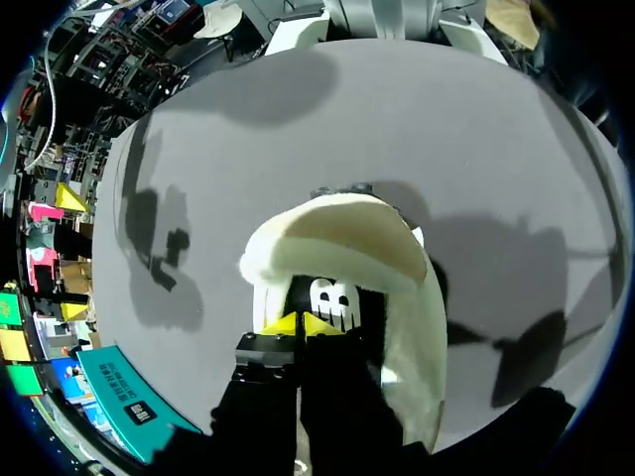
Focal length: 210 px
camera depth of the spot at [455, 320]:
5.0 inches
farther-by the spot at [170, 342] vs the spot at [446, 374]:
4.3 inches
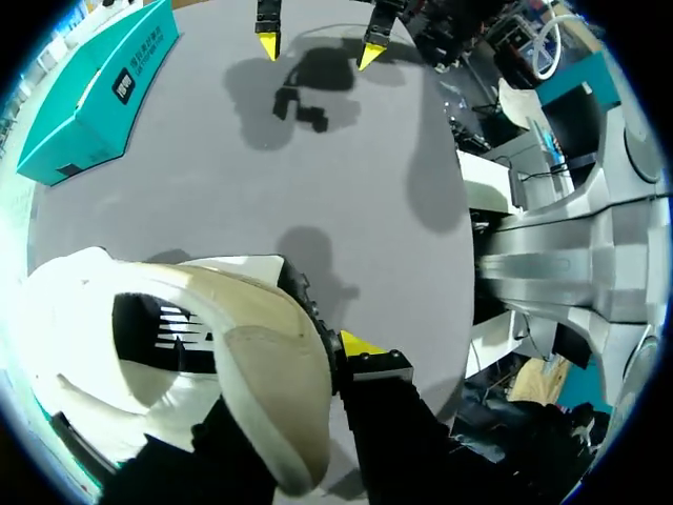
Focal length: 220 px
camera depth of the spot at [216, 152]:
10.4 inches
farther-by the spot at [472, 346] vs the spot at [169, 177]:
14.4 inches
